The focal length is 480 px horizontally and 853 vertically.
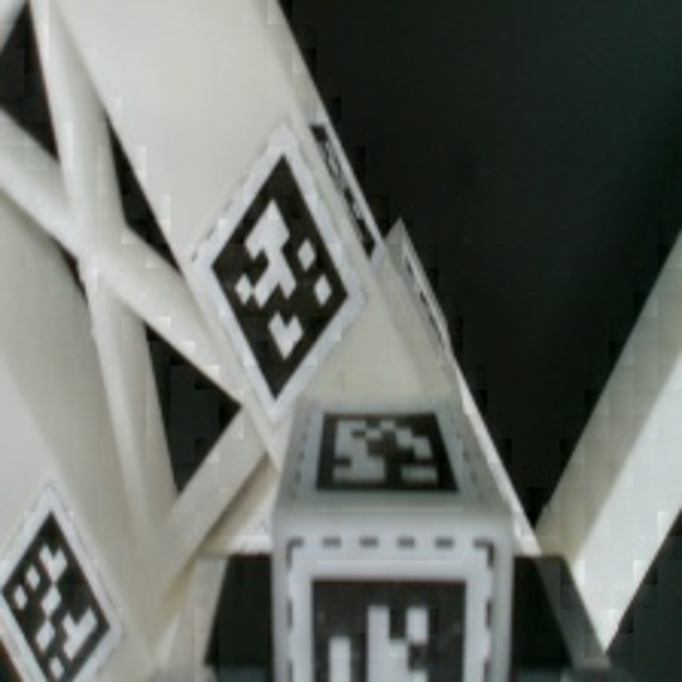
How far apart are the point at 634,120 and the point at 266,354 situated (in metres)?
0.148

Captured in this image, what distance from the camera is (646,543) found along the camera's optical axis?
16.2 cm

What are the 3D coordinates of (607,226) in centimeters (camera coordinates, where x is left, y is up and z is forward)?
(-9.7, 2.3, 17.9)

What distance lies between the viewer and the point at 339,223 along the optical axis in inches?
3.81

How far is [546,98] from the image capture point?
0.176 meters

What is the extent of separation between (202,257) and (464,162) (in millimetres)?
113

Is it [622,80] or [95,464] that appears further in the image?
[622,80]

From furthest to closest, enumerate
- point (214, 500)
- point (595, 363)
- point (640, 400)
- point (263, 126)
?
point (595, 363) > point (640, 400) > point (214, 500) > point (263, 126)

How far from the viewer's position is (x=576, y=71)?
0.571 feet

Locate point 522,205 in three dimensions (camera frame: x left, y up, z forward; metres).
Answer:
(-0.066, 0.028, 0.182)

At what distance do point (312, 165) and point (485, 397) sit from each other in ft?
0.390

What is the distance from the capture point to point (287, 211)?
0.321 feet

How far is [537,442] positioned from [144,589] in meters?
0.146

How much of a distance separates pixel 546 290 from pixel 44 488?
167 mm

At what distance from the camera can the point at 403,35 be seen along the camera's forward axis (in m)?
0.179

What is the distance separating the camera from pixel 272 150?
3.81 inches

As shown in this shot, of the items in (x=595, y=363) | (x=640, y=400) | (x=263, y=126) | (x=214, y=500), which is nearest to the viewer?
(x=263, y=126)

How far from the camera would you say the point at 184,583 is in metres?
0.125

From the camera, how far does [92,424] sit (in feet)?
0.414

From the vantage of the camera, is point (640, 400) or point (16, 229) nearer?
point (16, 229)

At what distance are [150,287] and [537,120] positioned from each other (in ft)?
0.453

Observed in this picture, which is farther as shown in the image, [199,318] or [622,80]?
[622,80]

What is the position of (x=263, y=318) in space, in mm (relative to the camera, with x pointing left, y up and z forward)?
(17, 2, 102)
